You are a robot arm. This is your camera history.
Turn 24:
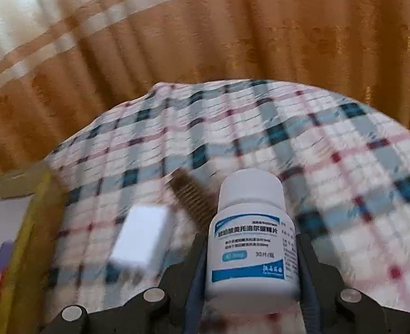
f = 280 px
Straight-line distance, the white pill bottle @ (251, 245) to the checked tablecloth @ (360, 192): 13.3 cm.
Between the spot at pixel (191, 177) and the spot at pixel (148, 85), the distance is 37.8 cm.
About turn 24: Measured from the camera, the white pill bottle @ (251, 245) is 9.1 cm away.
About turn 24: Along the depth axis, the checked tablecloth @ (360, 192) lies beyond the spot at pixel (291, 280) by 9.7 cm.
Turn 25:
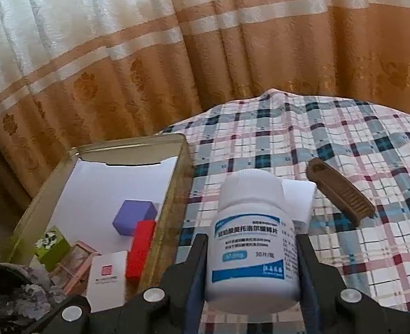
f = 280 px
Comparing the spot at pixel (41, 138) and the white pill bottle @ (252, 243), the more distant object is the spot at pixel (41, 138).
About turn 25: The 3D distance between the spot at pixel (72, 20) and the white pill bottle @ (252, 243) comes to 76.4 cm.
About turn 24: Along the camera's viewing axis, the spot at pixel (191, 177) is 24.0 cm out.
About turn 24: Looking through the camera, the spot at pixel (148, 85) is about 55.7 cm away.
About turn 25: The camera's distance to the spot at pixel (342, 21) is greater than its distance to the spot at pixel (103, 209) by 14.3 cm.
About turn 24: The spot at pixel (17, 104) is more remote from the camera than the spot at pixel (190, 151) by 34.2 cm.
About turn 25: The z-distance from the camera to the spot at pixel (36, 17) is 55.7 cm.
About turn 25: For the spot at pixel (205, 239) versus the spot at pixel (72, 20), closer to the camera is the spot at pixel (205, 239).
